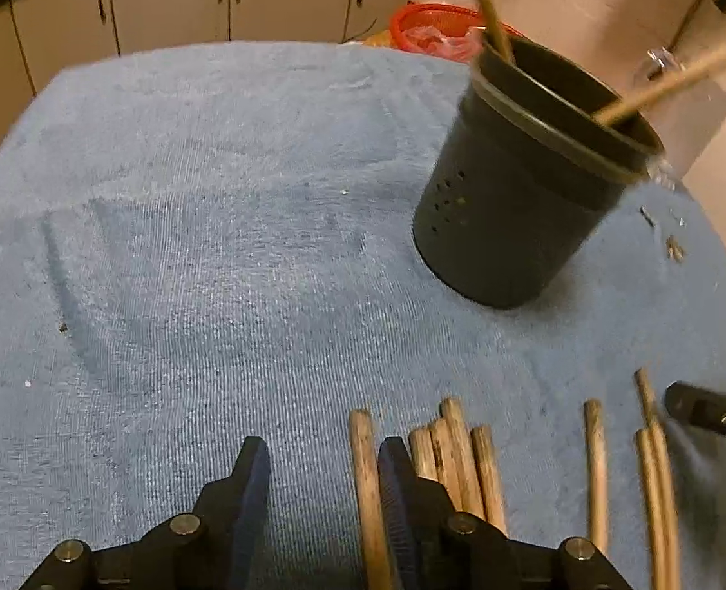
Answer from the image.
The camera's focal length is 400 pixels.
depth of the dark perforated holder at pixel (520,193)
A rough figure will do. Tell me briefly.
About 13 cm.
Does the photo show a blue cloth? (yes/no)
Yes.
quick check: pixel (470,557) or pixel (84,529) closer to cam? Answer in a sentence.
Pixel (470,557) is nearer.
Tell me the distance from the camera to pixel (355,502). A rough figure will do. Tell me briefly.
Somewhere near 12 cm.
